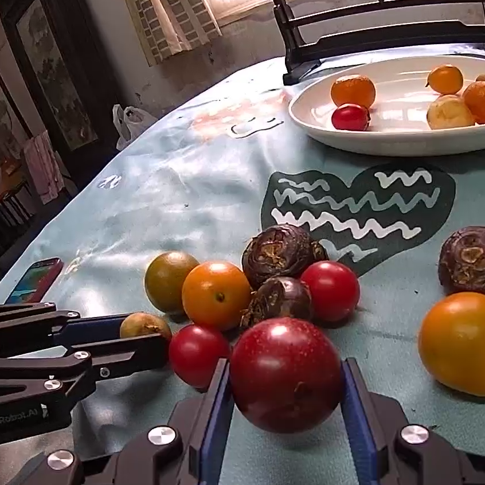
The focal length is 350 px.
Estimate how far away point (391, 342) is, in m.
0.15
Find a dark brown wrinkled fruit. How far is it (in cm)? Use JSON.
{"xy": [480, 258], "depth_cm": 14.4}
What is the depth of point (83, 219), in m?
0.40
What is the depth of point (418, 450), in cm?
7.0
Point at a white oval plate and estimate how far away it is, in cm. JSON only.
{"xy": [311, 113], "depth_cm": 33.2}
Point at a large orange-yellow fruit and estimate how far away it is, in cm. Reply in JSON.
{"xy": [467, 339], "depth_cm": 11.1}
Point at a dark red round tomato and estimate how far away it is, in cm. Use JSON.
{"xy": [286, 367], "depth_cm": 10.0}
